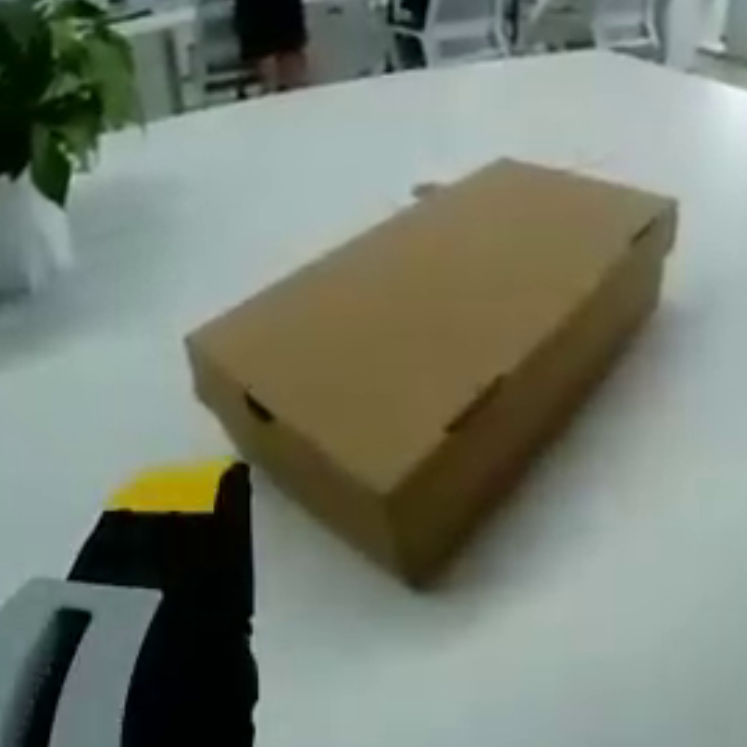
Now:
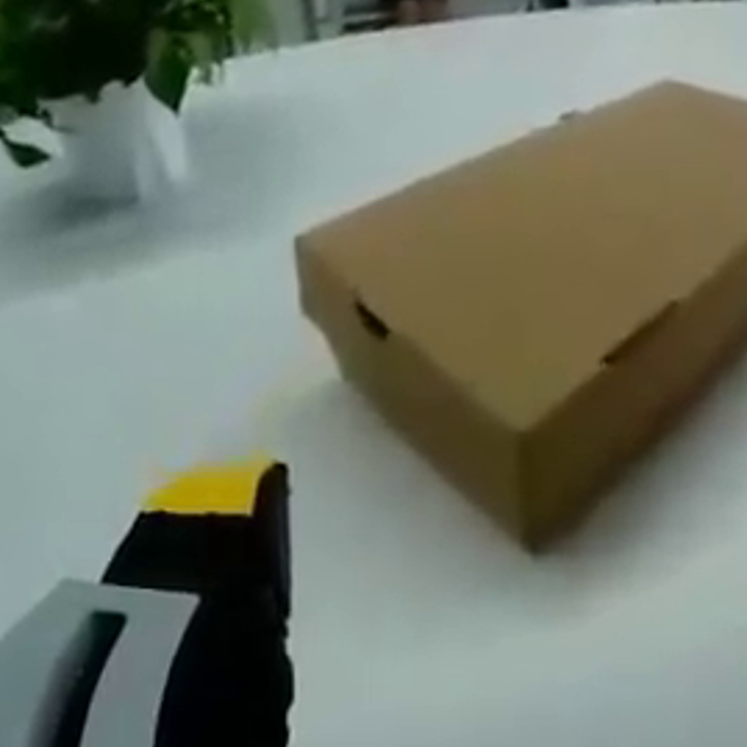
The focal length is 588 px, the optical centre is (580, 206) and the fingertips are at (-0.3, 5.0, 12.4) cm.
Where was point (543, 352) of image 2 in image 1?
[401, 421]
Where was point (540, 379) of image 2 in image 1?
[398, 447]
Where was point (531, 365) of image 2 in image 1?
[392, 434]
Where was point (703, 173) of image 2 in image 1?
[532, 252]
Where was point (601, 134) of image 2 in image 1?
[447, 216]
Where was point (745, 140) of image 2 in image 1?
[572, 214]
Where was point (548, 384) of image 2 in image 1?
[404, 452]
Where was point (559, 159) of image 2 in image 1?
[411, 242]
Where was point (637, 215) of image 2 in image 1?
[473, 297]
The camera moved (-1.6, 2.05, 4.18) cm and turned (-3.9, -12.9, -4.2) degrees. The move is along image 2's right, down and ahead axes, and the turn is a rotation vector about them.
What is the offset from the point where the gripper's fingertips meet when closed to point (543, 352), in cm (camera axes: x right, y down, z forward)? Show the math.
Match in image 1: (401, 421)
Lens distortion: too large to triangulate
Depth: about 19.0 cm
Right of the camera = (x - centre x) * depth / focal length = (543 - 580) * 19.0 / 588 = -1.2 cm
Down from the camera = (y - centre y) * depth / focal length = (352 - 206) * 19.0 / 588 = 4.7 cm
Offset = (right, down, depth) - fingertips = (-1.2, 4.7, 19.0) - (-0.3, 5.0, 12.4) = (-0.9, -0.3, 6.6) cm
Would closing now pinch that exact spot? no
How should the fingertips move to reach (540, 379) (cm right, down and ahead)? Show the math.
Match in image 1: (398, 447)
Lens distortion: too large to triangulate
Depth: about 17.9 cm
Right of the camera: about -1.3 cm
Down from the camera: about 5.4 cm
Offset = (right, down, depth) - fingertips = (-1.3, 5.4, 17.9) - (-0.3, 5.0, 12.4) = (-1.0, 0.4, 5.5) cm
Would closing now pinch that exact spot? no
